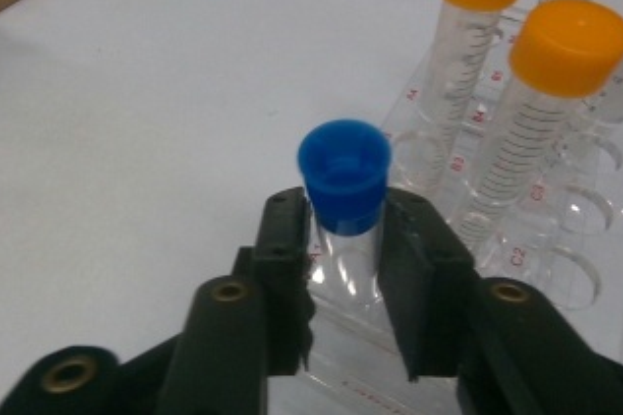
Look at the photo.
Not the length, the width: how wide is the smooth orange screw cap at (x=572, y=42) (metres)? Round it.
approximately 0.02 m
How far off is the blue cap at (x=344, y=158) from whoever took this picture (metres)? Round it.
approximately 0.08 m
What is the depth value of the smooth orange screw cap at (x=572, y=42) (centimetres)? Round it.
approximately 8 cm
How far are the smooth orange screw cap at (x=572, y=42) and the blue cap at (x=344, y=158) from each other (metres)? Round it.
approximately 0.05 m
